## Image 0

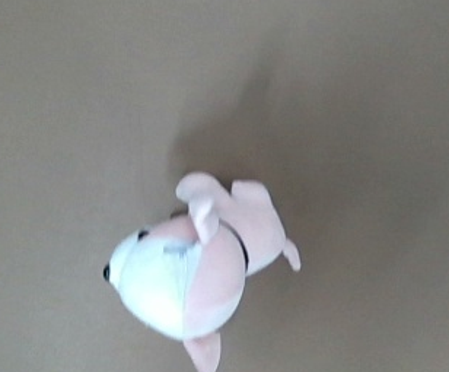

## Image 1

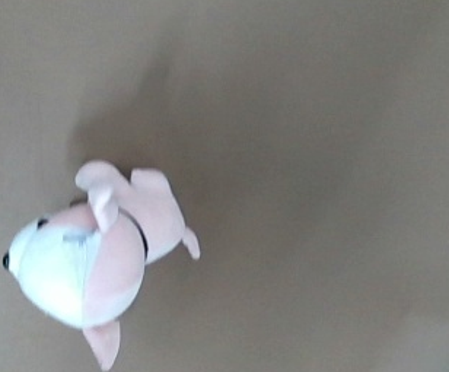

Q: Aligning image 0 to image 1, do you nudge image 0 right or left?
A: left
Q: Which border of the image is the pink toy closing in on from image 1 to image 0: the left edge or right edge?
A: right edge
